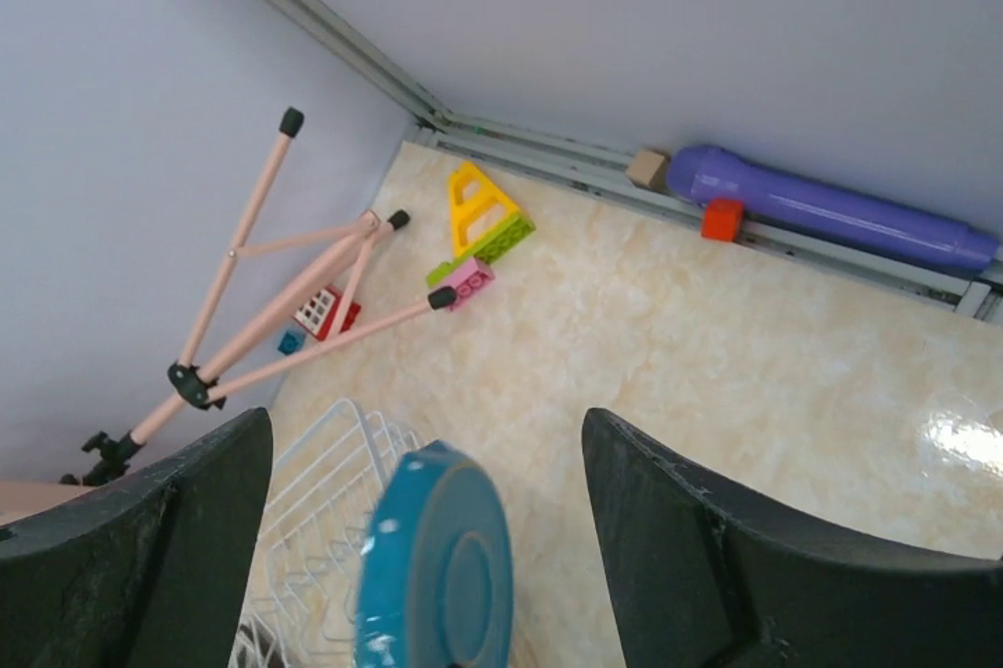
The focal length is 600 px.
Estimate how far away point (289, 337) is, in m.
0.842
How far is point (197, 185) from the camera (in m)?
0.688
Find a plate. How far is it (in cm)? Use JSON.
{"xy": [445, 571], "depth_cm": 34.1}
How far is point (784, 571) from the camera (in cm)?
6.3
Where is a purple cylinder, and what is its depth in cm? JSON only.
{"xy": [828, 209], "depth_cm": 45.7}
